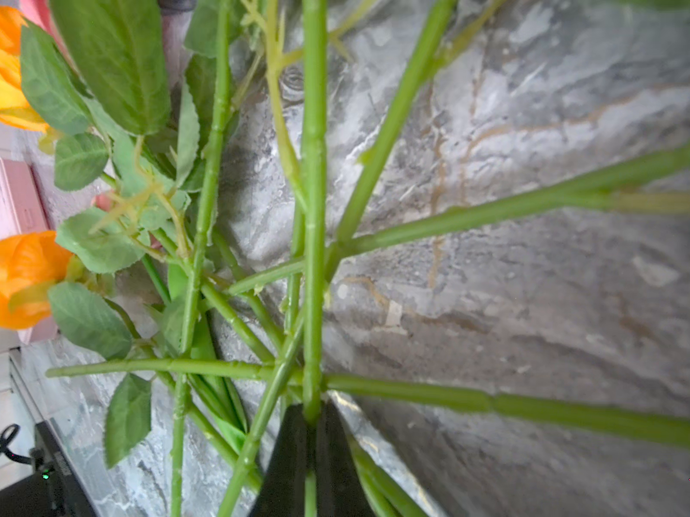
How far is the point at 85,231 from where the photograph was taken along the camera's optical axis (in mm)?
133

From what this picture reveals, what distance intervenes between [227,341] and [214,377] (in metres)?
0.017

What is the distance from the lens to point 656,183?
0.226 ft

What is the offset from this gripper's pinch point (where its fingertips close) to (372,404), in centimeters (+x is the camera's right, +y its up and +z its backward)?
(1.9, 0.1, -1.0)

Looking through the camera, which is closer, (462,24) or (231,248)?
(462,24)

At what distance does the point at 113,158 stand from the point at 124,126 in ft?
0.145

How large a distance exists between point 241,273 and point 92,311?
0.092 m

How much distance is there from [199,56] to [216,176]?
0.132ft

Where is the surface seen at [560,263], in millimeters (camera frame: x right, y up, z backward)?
(52, -1, -77)

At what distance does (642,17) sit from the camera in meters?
0.067

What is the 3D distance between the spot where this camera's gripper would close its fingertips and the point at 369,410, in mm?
22

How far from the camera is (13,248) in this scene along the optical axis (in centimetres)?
16.4

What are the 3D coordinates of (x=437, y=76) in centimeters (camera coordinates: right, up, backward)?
(2.6, 4.9, -8.7)

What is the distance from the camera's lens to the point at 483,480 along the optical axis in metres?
0.090

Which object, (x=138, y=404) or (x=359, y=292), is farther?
(x=138, y=404)

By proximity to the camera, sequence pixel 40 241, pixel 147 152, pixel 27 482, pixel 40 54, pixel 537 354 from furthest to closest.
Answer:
1. pixel 27 482
2. pixel 40 241
3. pixel 40 54
4. pixel 147 152
5. pixel 537 354

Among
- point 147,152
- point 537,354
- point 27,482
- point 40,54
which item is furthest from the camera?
point 27,482

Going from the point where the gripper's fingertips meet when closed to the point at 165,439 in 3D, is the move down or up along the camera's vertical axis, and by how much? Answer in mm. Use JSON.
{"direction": "down", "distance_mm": 64}

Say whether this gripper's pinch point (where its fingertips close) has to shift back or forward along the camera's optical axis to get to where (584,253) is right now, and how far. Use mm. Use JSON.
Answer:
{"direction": "back", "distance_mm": 20}

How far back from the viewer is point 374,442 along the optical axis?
106 millimetres

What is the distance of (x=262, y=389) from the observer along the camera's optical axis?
13.1 centimetres

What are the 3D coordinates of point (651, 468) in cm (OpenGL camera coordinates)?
(6.7, -4.3, -7.3)

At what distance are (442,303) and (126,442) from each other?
15.3 centimetres

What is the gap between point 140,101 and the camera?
0.086m

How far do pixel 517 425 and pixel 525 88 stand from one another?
8.2 centimetres

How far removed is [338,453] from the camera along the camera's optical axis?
71 mm
